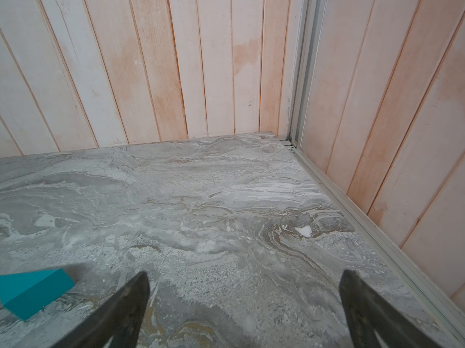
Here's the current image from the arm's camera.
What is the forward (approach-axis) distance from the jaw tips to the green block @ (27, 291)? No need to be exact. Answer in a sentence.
The gripper's remaining advance to be level with the green block @ (27, 291) is 5 centimeters.
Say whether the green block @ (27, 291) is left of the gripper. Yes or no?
yes
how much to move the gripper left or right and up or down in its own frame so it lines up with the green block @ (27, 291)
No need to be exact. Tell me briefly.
You'd move 20 centimeters left and 8 centimeters down.
